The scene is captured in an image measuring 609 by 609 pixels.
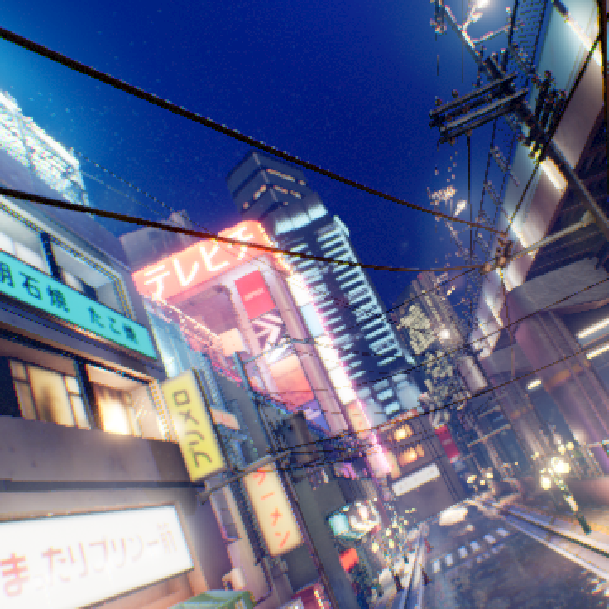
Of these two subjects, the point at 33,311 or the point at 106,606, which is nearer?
the point at 106,606

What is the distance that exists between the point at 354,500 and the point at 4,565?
20.4m

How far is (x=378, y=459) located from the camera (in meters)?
45.2

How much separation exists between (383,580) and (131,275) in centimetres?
2242

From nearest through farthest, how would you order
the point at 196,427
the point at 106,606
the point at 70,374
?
the point at 106,606, the point at 70,374, the point at 196,427

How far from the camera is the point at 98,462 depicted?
9.43 m

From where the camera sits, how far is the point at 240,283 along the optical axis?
166ft

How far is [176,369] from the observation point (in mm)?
18940

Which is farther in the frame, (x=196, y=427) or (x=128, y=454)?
(x=196, y=427)

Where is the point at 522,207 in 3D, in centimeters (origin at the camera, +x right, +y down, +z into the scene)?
(825, -363, 1899)

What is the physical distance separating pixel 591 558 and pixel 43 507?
13.2m

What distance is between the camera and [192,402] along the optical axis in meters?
13.1

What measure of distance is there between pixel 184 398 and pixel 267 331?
35291mm

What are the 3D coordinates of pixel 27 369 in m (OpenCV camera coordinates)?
(-4.71, 1.16, 10.04)

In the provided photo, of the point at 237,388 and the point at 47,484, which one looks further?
the point at 237,388

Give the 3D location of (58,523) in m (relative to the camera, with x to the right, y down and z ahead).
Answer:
(-3.38, 3.11, 8.03)

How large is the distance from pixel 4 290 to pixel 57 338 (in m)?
1.29

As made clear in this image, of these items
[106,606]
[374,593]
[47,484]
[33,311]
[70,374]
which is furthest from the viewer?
[374,593]

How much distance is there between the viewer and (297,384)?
152 feet

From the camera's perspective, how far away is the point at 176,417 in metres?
13.0

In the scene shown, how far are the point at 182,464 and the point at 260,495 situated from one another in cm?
842

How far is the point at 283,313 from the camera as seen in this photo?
163 feet

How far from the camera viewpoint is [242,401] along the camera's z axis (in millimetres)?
25411
